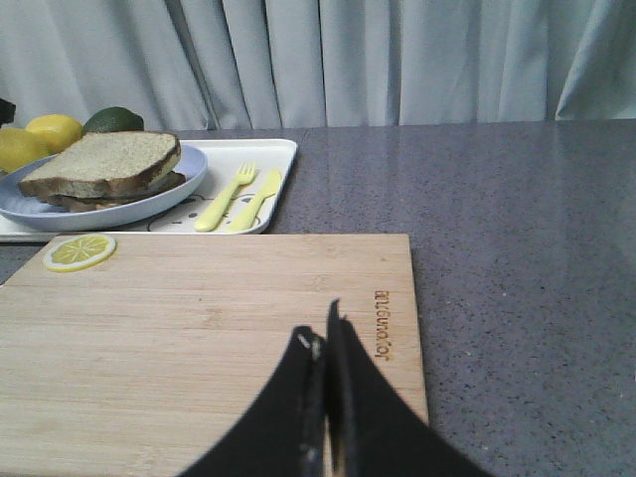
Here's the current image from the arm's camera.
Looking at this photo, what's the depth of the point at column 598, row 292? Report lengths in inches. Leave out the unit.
14.7
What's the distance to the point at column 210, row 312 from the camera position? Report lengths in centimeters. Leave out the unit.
35.2
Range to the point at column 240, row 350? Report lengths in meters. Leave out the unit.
0.316
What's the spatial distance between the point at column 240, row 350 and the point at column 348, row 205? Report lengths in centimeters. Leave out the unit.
25.2
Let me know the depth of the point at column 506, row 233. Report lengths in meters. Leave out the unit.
0.457
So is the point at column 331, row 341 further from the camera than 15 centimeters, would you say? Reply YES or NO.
NO
